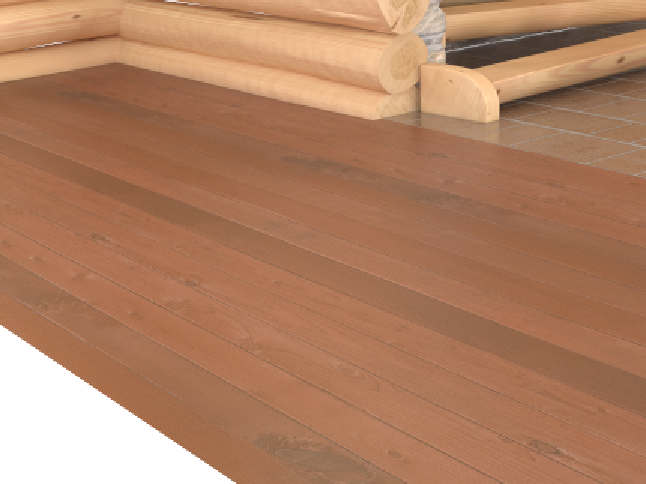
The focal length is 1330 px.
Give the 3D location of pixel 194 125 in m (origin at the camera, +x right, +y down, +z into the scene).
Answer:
(-0.75, -0.68, 7.77)

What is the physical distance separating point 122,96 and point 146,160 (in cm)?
179

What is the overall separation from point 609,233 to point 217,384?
2017mm

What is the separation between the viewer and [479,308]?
4.72 metres

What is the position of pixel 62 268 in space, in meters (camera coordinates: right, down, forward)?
(-1.06, 0.11, 5.36)

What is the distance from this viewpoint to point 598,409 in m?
3.91

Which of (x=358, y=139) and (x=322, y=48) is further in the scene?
(x=322, y=48)

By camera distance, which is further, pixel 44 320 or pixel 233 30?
pixel 233 30

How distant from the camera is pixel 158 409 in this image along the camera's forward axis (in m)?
4.01

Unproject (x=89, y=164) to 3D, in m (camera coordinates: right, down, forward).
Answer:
(-1.23, -0.41, 7.00)

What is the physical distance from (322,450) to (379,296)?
125 cm

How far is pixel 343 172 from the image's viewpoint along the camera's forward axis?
6.60 metres

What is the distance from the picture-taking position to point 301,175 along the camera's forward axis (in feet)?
21.6

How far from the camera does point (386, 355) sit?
4.35 m

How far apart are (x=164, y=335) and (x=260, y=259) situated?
2.81ft

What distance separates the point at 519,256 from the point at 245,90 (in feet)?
12.3

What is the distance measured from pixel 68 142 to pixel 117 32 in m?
2.68

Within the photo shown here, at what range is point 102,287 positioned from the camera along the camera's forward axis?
5103mm

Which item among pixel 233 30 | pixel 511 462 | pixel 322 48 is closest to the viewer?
pixel 511 462

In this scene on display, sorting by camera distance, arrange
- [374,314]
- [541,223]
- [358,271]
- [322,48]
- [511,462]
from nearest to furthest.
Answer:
[511,462] → [374,314] → [358,271] → [541,223] → [322,48]

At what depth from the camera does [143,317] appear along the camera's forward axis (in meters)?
4.77

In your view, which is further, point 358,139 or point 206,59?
point 206,59

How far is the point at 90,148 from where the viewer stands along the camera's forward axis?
7361 mm
